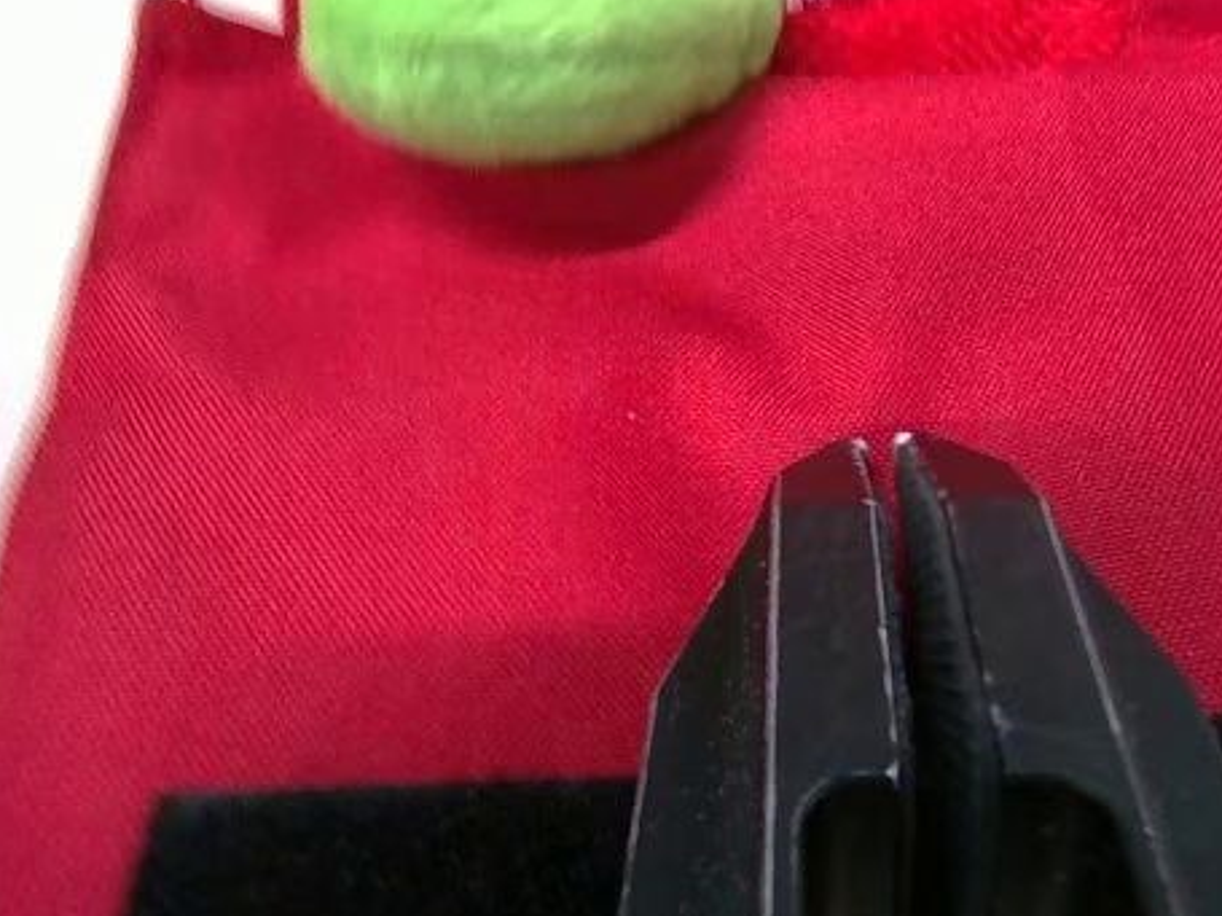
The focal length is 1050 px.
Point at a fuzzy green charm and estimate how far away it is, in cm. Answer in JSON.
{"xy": [565, 22], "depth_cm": 10.9}
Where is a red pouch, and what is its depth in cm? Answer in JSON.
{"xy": [409, 444], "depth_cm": 10.6}
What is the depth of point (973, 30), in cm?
13.8
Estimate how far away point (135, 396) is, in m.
0.107
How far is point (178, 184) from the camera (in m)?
0.126
